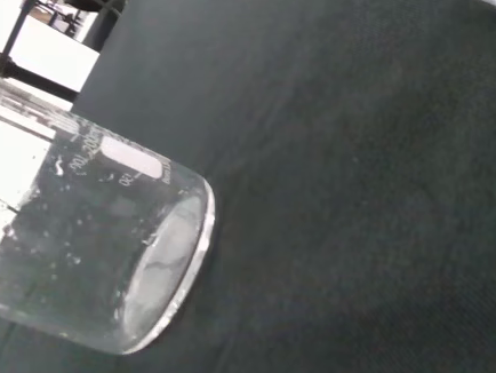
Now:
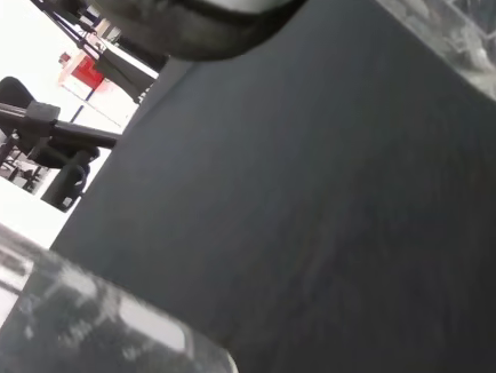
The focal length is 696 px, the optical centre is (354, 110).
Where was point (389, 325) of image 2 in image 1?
[325, 157]
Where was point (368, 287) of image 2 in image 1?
[314, 125]
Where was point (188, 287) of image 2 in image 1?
[184, 126]
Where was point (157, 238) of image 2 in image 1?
[162, 82]
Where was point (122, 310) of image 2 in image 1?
[106, 145]
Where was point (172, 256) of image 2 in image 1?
[173, 98]
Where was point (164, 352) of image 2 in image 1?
[145, 180]
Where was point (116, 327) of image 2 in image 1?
[100, 160]
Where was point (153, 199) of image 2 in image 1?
[161, 45]
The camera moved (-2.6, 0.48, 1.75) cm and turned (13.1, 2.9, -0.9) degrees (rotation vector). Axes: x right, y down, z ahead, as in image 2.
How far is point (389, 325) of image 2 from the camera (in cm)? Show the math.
Match in image 1: (325, 157)
Lens distortion: small
Without the rotation = (325, 157) rotated by (-13.1, -2.9, 0.9) degrees = (285, 322)
Parallax in x = 285 - 389 = -104 px
Pixels from centre = 285 - 354 = -69 px
Depth = (focal length · move right - pixels from centre · move ahead) / parallax = (696 · (-2.6) - (-69) · 1.75) / (-104) = (-1809.6 - (-120.75)) / (-104) = -1688.85 / (-104) = 16.2 cm
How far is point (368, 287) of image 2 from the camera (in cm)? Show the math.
Match in image 1: (314, 125)
Lens distortion: small
Without the rotation = (314, 125) rotated by (-13.1, -2.9, 0.9) degrees = (275, 287)
Parallax in x = 275 - 368 = -93 px
Pixels from centre = 275 - 354 = -79 px
Depth = (focal length · move right - pixels from centre · move ahead) / parallax = (696 · (-2.6) - (-79) · 1.75) / (-93) = (-1809.6 - (-138.25)) / (-93) = -1671.35 / (-93) = 18.0 cm
